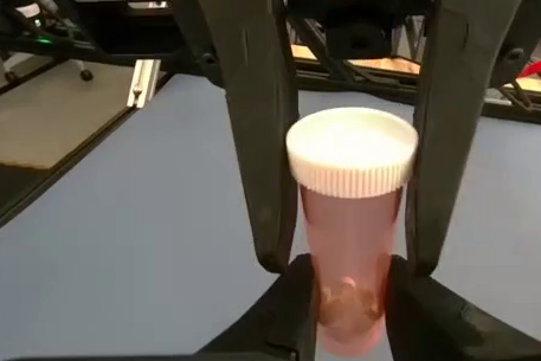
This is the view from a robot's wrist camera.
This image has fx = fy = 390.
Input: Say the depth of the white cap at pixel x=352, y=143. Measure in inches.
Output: 2.8 in
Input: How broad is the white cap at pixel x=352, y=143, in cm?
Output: 2.3 cm
